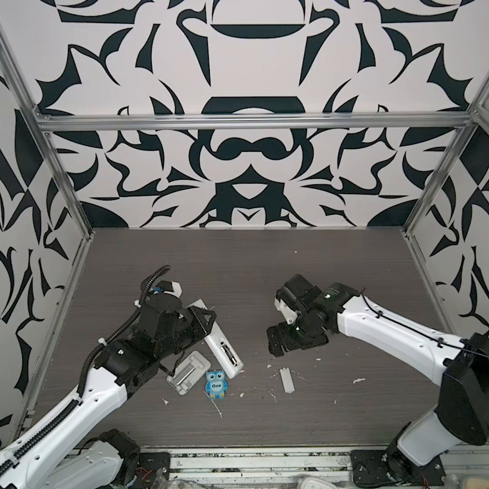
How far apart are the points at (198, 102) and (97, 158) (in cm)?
36.9
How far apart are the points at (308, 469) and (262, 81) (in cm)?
94.7
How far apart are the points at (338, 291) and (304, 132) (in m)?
0.579
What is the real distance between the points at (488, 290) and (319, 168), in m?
0.583
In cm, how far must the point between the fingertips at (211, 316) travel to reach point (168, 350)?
17.7
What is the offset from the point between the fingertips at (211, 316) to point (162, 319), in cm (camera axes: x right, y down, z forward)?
-6.9, -2.6, -20.3
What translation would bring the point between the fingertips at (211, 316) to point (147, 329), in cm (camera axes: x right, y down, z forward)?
-9.3, -1.0, -21.0
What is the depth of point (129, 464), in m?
0.650
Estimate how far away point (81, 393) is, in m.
0.491
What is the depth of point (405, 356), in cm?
51.2
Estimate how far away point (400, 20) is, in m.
0.778
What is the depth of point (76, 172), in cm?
109.9
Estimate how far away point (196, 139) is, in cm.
101.5
